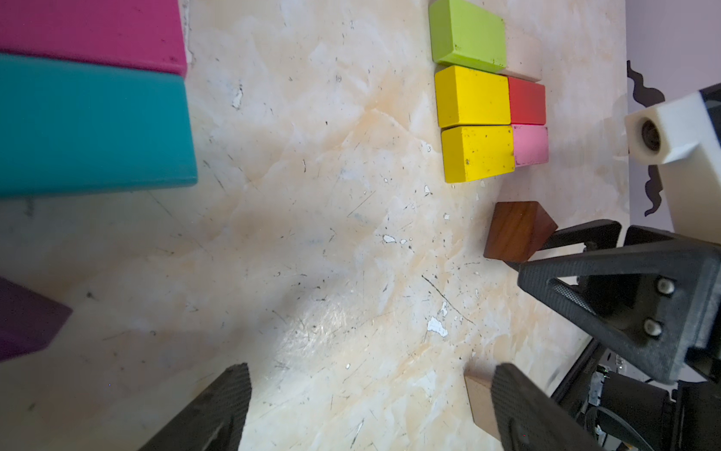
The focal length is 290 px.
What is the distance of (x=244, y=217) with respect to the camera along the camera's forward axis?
107 mm

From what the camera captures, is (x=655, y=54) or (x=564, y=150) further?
(x=655, y=54)

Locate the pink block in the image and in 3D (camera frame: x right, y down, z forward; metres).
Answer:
[531, 146], at (0.130, -0.056, 0.215)

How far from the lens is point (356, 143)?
0.135m

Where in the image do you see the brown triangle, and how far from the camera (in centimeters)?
[515,231], 19.3 centimeters

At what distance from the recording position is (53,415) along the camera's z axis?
0.080 meters

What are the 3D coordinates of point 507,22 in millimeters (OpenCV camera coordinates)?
(114, -147, 216)

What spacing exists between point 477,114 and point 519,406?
144mm

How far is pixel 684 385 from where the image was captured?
0.274 meters

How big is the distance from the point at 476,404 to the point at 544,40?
294 millimetres

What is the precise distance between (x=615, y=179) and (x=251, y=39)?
52.3 centimetres

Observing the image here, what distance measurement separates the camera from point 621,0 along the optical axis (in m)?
0.420

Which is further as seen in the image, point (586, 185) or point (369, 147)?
point (586, 185)

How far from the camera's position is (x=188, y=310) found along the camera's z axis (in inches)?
3.84

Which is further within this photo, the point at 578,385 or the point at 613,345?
the point at 578,385

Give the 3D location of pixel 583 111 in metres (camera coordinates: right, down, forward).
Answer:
(0.262, -0.126, 0.328)

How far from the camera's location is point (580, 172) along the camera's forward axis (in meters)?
0.325

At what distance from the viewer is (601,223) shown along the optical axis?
0.206m

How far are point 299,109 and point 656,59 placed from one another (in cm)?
65.7
